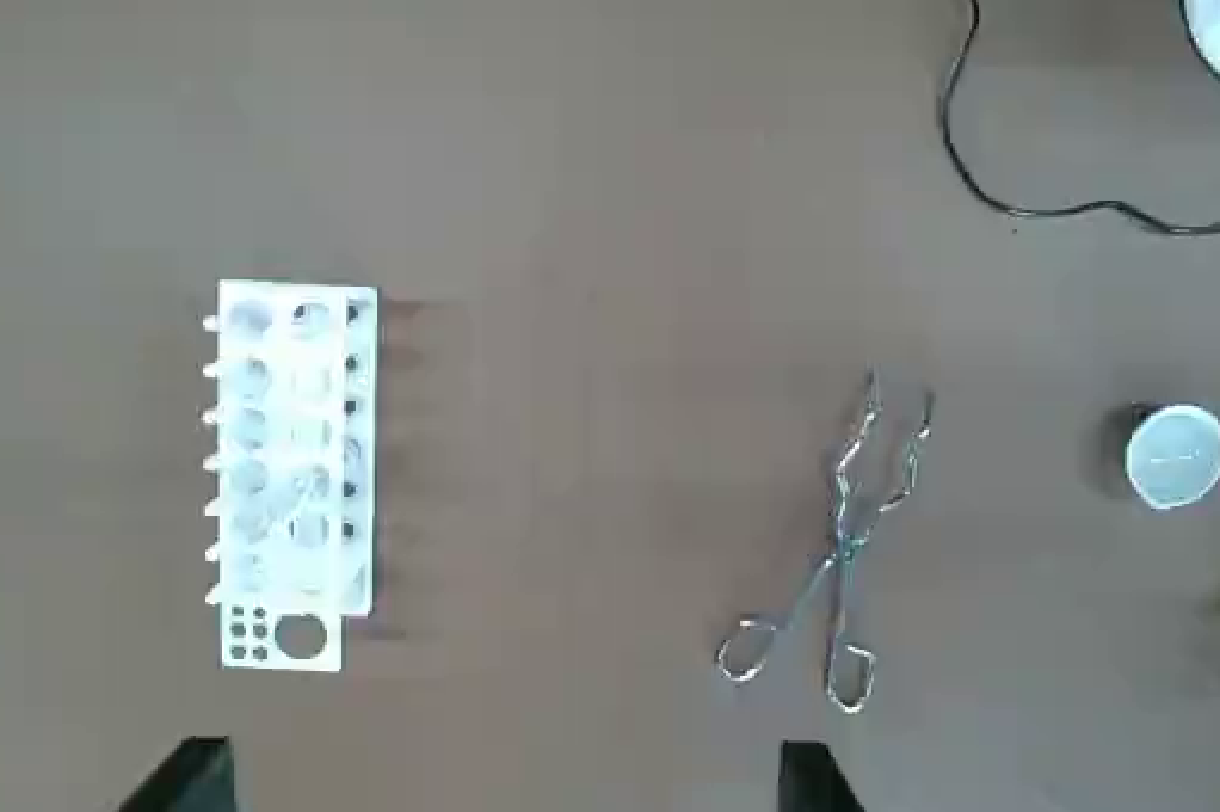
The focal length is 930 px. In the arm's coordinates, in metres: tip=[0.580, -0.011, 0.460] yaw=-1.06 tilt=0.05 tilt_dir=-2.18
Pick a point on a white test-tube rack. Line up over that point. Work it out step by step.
White test-tube rack: pixel (292, 476)
Spot straight below the gripper: (548, 413)
Error right in the image ≈ -0.143 m
Error up in the image ≈ -0.023 m
Image right, in the arm's axes = (cos(yaw), sin(yaw)) = (cos(-1.06), sin(-1.06)) = (0.489, -0.872)
Image up, in the arm's axes = (-sin(yaw), cos(yaw)) = (0.872, 0.489)
Move = error right × image right + error up × image up = -0.143 × (0.489, -0.872) + (-0.023) × (0.872, 0.489) = (-0.090, 0.113) m
Target = tip + move = (0.580, -0.011) + (-0.090, 0.113) = (0.490, 0.102) m
Distance to move = √((-0.090)² + 0.113²) = 0.144 m
Already lined up (within 0.02 m)? 0.144 ≥ 0.02, so no
